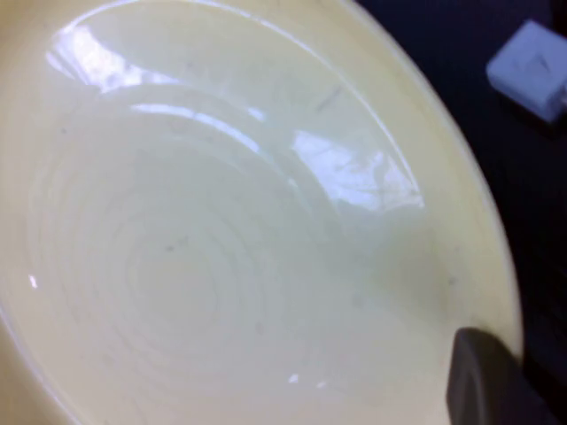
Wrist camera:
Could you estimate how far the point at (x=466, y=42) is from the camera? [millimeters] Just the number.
428

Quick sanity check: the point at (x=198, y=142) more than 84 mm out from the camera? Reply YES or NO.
YES

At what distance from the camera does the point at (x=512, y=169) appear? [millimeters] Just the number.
379

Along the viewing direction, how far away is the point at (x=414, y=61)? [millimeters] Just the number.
449

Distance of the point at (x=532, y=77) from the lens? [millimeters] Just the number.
363

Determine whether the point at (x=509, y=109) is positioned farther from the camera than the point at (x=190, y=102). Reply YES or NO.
YES

